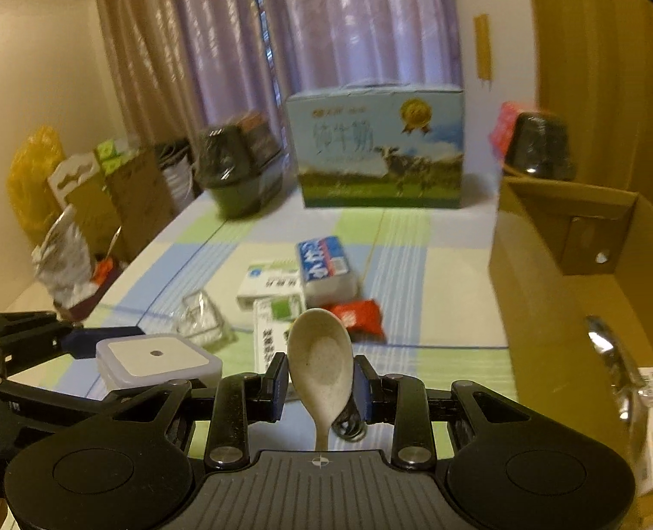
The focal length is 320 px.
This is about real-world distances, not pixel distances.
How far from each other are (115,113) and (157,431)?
2.125m

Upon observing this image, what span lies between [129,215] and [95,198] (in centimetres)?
16.1

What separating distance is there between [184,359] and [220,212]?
51.3 cm

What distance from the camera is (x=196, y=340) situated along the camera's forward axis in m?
0.342

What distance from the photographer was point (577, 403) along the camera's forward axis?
129 millimetres

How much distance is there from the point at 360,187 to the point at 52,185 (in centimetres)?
134.4

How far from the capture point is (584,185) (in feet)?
0.894

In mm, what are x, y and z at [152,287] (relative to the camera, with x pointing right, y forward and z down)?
(-271, 451, 33)

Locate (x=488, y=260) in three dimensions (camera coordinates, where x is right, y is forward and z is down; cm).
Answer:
(21.8, 39.5, -0.8)

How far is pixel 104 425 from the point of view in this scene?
0.052m

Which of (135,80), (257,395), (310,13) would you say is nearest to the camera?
(257,395)

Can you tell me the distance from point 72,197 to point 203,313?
3.616 feet

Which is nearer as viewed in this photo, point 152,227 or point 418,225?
point 418,225

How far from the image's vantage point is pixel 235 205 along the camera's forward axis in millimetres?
559

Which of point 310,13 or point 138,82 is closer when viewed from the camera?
point 310,13

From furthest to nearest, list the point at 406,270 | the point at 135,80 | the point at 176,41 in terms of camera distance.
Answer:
the point at 135,80, the point at 176,41, the point at 406,270

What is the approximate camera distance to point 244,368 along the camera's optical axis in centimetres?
31.4

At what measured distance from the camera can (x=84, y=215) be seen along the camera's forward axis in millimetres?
994

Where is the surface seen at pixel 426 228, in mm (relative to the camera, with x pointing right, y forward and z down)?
(152, 473, -56)

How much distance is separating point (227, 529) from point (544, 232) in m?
0.404

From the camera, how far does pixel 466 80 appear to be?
1040 millimetres

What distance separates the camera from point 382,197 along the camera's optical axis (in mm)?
530
